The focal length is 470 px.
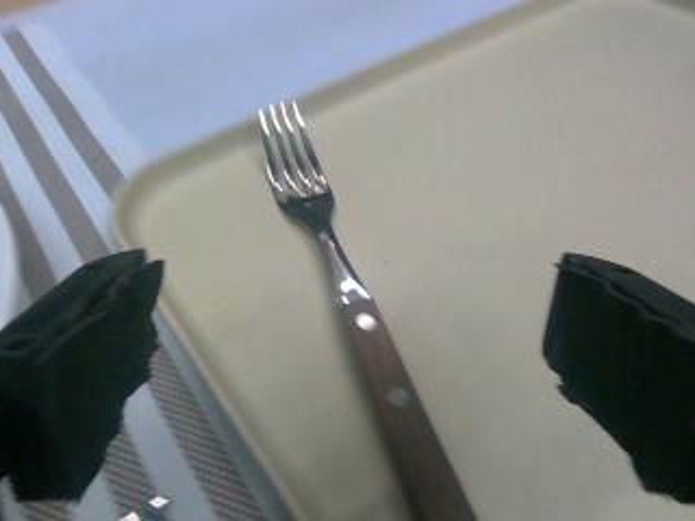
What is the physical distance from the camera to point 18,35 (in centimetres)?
29.3

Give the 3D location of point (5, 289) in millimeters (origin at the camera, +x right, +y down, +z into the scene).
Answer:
(-103, 9, 133)

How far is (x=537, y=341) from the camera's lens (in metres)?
0.17

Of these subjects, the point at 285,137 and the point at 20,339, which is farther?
the point at 285,137

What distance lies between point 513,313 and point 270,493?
10.5cm

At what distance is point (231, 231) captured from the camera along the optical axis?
7.60 inches

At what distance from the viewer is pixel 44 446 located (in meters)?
0.06

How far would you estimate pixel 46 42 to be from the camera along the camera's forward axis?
289 mm

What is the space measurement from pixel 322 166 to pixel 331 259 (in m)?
0.06

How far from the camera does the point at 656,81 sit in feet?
0.91

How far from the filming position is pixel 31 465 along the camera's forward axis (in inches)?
2.34

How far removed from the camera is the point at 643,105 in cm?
26.3

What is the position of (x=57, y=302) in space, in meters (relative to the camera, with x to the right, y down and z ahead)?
(-0.045, 0.007, 0.070)

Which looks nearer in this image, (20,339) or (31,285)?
(20,339)

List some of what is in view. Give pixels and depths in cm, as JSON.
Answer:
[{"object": "striped placemat", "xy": [64, 172], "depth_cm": 21.4}, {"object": "fork", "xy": [346, 291], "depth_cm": 17.8}, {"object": "tray", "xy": [550, 163], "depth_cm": 22.9}]

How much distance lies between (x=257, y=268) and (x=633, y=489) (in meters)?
0.14

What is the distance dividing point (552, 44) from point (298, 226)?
0.21 metres

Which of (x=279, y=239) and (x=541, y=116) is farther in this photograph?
(x=541, y=116)
